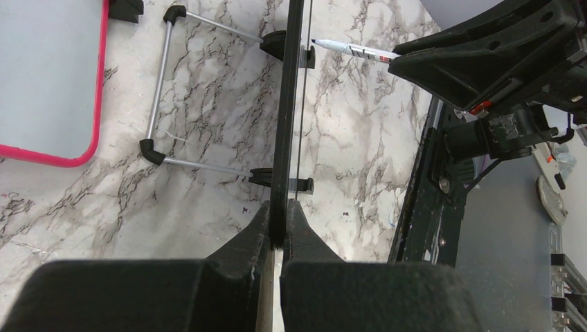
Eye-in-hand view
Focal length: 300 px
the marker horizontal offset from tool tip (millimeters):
right 70
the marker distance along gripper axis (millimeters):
174
